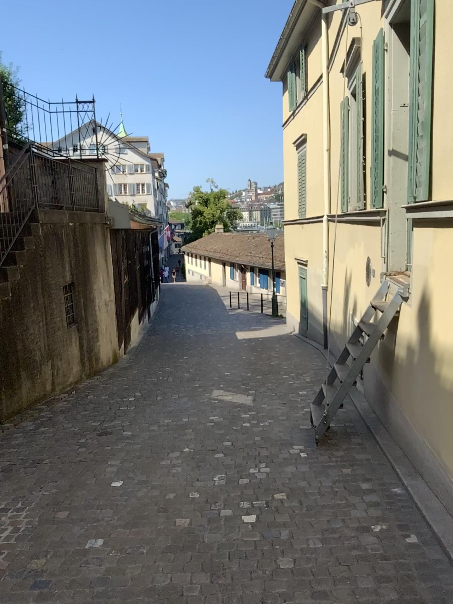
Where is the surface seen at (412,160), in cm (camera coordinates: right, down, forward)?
(130, -98, 353)

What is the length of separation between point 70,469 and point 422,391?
2.89 meters

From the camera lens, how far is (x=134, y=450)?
460 centimetres

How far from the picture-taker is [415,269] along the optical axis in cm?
374

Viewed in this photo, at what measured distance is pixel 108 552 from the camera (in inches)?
111

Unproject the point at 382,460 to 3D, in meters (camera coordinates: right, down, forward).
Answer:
(1.22, 1.26, 3.98)

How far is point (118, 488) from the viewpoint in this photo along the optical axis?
3760 mm

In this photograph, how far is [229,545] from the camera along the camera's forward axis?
9.31 ft

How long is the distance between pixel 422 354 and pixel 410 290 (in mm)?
524

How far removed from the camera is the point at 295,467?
397cm

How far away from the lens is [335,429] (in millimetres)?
4797

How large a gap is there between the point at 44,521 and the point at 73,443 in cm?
170

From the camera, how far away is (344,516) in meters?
3.08

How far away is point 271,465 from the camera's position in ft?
13.3

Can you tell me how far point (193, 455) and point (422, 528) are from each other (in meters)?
2.05

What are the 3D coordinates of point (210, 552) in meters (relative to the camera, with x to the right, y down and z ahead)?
(-0.10, 1.39, 2.77)
